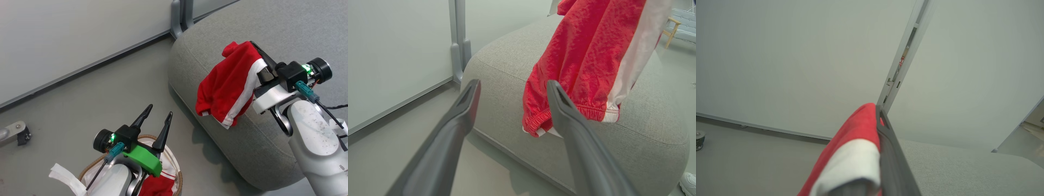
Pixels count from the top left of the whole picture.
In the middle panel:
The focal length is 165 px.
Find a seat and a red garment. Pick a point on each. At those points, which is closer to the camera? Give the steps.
Seat: pixel (502, 61), depth: about 42.1 cm
Red garment: pixel (589, 43), depth: about 21.0 cm
Compare the depths: 21.0 < 42.1
Closer to the camera: red garment
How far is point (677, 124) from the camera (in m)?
0.308
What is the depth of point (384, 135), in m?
0.559
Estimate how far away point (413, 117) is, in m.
0.638
